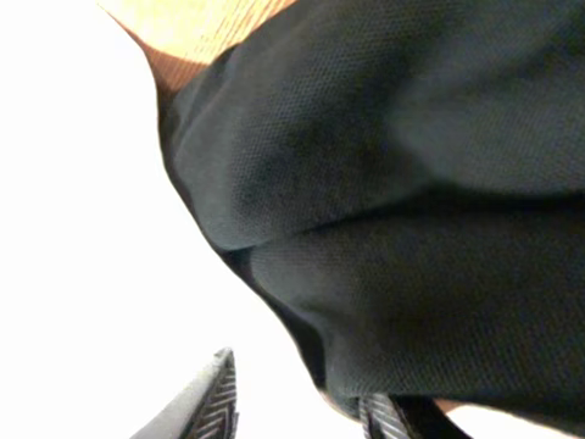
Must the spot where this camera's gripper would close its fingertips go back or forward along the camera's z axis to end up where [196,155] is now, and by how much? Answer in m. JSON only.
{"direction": "forward", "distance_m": 0.032}

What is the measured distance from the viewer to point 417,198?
0.099 meters

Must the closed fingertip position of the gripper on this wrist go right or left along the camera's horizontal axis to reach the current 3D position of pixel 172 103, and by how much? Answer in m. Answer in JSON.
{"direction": "left", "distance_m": 0.048}

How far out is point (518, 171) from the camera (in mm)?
85

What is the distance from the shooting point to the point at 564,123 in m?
0.077

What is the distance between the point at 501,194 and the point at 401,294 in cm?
3.2

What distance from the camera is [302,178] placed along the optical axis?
108 mm

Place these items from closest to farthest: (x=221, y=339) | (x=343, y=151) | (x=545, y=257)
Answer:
(x=545, y=257)
(x=343, y=151)
(x=221, y=339)

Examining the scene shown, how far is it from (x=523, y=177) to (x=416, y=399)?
0.053m

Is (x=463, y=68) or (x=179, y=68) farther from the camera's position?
(x=179, y=68)

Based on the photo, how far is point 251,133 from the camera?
0.105 m

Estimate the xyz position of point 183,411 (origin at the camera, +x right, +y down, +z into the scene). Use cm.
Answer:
(-1.7, 3.0, 6.2)

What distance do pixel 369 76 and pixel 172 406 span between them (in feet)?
0.262

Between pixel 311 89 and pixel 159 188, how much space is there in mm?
77

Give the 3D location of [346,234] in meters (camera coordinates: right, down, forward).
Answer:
(0.014, 0.004, 0.103)

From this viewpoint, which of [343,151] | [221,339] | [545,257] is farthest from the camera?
[221,339]

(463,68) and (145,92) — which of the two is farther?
(145,92)

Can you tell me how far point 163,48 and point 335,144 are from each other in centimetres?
8.6

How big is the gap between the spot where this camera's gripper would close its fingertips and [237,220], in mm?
44

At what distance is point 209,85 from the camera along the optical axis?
0.430 ft

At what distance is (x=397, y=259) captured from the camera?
0.093m

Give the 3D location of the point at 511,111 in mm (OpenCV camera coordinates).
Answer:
(48, -24, 84)

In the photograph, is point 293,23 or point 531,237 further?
point 293,23

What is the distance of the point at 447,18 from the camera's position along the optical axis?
0.273ft

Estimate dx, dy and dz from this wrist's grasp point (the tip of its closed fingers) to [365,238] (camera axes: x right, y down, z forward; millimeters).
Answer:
(15, -30, 5)

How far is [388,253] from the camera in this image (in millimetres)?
95
